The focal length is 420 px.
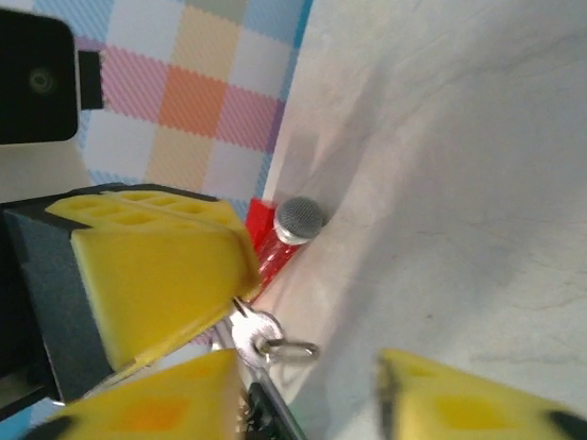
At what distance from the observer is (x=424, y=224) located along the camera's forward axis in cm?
31.2

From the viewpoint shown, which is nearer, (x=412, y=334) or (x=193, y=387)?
(x=193, y=387)

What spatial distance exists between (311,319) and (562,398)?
26.1 centimetres

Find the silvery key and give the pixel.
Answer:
(250, 331)

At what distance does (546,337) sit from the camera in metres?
0.218

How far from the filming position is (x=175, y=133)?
24.66 inches

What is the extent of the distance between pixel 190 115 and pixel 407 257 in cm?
43.3

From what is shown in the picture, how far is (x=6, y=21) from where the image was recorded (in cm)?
12.7

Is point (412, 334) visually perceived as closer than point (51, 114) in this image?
No

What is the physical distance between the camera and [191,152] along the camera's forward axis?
642 millimetres

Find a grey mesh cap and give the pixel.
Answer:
[290, 227]

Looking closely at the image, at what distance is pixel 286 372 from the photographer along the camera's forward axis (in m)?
0.465

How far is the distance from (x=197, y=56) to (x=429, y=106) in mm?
407

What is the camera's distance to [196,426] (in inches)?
2.47

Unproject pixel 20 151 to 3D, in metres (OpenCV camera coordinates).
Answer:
(-0.096, -0.024, 0.147)

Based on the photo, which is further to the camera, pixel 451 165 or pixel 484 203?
pixel 451 165

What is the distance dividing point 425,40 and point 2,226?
13.20 inches

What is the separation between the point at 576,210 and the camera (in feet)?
0.701

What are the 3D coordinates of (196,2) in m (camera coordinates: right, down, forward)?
(-0.140, -0.313, 0.595)
